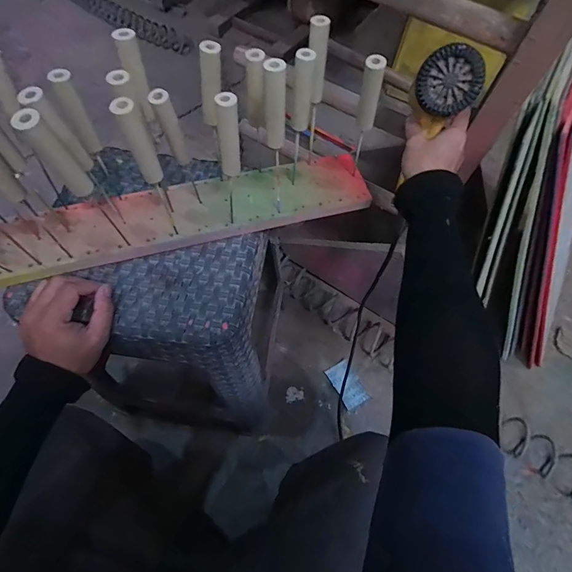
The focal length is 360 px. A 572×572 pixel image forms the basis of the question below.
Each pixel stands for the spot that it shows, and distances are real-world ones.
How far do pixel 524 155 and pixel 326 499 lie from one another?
535mm

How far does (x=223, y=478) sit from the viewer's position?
2.494 ft

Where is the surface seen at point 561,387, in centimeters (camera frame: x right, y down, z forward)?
(67.5, 24.9, 87.7)

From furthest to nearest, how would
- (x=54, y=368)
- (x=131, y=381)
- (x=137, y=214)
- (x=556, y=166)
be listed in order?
(x=131, y=381), (x=556, y=166), (x=137, y=214), (x=54, y=368)

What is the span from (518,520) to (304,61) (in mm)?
937

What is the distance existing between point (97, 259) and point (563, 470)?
0.990 meters

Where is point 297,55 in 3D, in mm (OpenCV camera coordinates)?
(11, -220, 341)

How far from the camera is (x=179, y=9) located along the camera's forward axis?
165.0 centimetres

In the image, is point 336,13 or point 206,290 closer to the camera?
point 206,290

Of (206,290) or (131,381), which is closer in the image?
(206,290)

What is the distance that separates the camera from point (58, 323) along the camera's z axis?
1.180 feet

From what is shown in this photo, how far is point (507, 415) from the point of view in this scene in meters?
0.832

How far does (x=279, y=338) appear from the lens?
3.004 ft

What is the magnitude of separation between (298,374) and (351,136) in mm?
853

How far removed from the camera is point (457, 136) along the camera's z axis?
0.415m

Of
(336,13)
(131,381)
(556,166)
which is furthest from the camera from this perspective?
(336,13)

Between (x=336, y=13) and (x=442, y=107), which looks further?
(x=336, y=13)

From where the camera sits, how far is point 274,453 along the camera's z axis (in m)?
0.797

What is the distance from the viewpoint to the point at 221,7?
5.281ft

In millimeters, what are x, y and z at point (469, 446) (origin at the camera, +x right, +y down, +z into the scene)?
(135, 118, 263)

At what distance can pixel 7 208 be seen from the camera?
0.430m

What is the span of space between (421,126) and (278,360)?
0.618 m

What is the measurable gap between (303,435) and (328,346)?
21.8 centimetres
